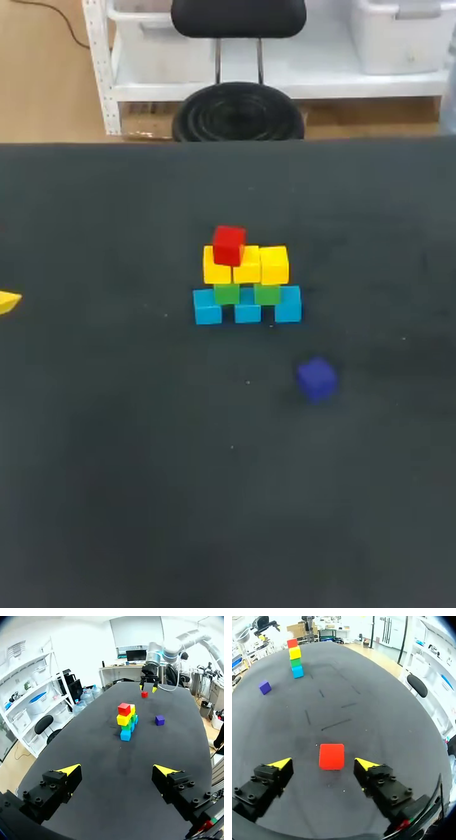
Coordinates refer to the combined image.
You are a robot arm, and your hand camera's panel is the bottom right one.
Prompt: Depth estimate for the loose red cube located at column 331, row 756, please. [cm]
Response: 11.4

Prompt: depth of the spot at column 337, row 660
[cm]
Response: 32.6

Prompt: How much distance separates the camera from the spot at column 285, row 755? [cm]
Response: 13.2

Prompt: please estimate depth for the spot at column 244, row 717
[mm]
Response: 156

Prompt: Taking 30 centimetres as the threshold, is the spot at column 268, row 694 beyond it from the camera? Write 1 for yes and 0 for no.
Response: 0

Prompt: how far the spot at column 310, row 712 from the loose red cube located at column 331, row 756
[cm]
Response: 10.5

